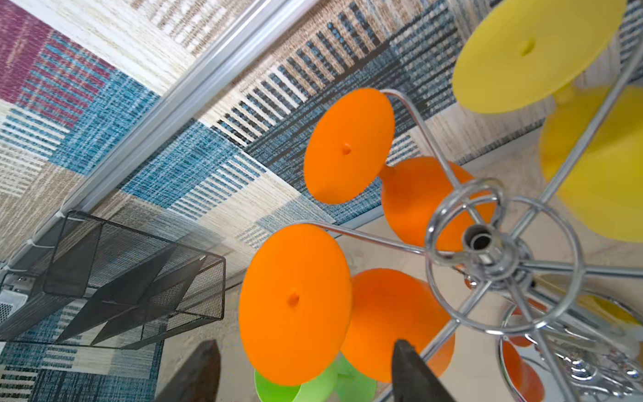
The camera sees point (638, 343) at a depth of 317 mm.
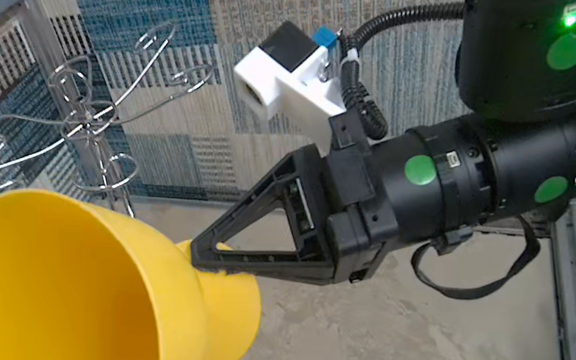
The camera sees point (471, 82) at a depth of 268 mm.
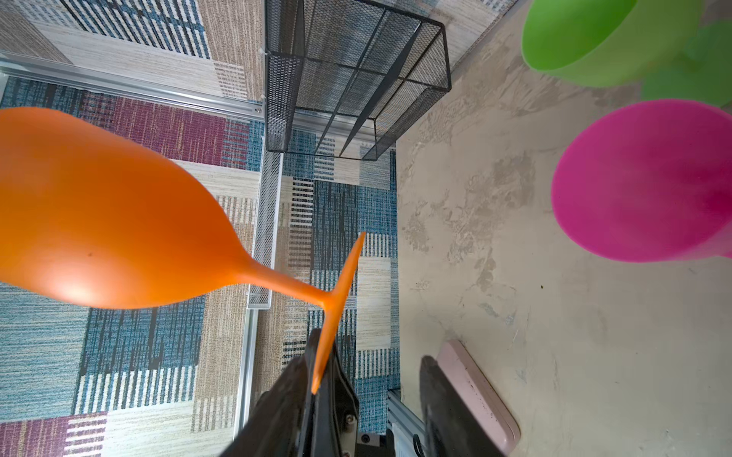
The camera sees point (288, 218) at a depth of 736 mm.
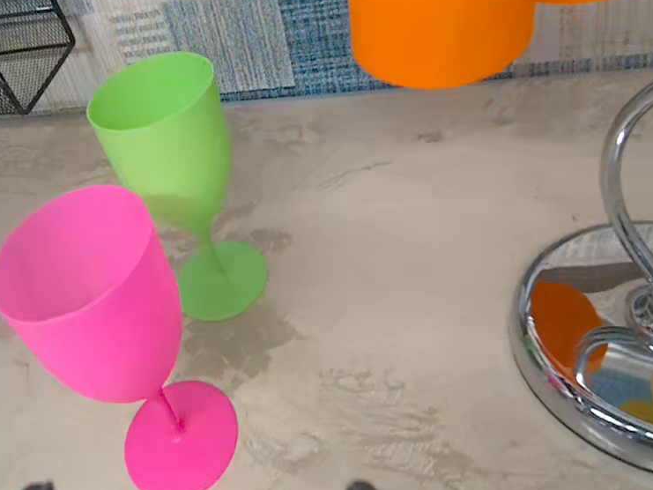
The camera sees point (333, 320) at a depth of 429 mm.
